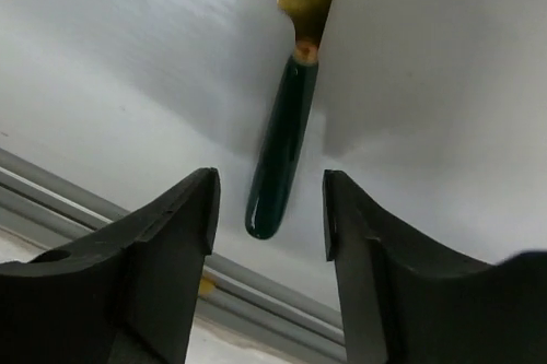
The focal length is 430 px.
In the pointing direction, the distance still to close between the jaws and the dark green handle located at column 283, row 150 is 1.1 centimetres.
